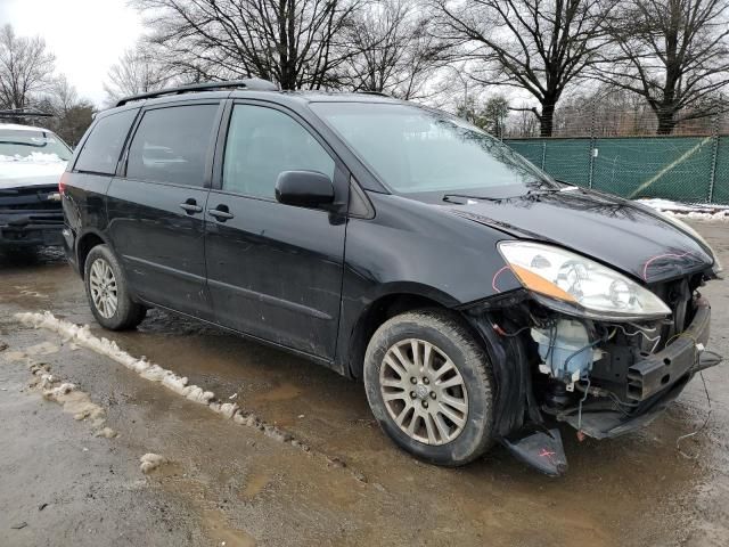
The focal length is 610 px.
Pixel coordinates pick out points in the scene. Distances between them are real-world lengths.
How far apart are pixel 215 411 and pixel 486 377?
5.48ft

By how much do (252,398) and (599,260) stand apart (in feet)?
7.06

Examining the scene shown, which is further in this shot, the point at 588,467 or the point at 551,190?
the point at 551,190

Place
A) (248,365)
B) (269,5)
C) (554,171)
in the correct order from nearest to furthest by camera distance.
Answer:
(248,365) → (554,171) → (269,5)

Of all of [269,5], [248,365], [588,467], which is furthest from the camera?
[269,5]

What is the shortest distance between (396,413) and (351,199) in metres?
1.06

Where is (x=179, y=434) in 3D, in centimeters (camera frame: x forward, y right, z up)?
(319, -97, -84)

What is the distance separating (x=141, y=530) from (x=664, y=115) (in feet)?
77.4

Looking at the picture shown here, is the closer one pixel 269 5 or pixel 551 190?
pixel 551 190

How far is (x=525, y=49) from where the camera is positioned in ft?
93.8

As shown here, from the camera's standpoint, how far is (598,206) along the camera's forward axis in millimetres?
3227

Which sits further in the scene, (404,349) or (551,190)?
(551,190)

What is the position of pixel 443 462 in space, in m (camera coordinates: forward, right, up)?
(2.80, 0.36, -0.86)

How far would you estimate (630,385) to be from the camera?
2.44 m

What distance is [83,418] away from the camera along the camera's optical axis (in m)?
3.37

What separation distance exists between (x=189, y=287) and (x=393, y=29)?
29879mm

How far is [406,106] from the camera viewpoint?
3.96 m

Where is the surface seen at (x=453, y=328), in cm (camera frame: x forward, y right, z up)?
(265, 39, -24)

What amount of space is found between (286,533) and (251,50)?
84.2ft

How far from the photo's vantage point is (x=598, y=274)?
2451mm

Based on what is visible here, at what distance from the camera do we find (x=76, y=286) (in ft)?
21.7

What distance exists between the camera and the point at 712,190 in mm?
15539

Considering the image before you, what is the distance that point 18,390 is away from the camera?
3762 mm
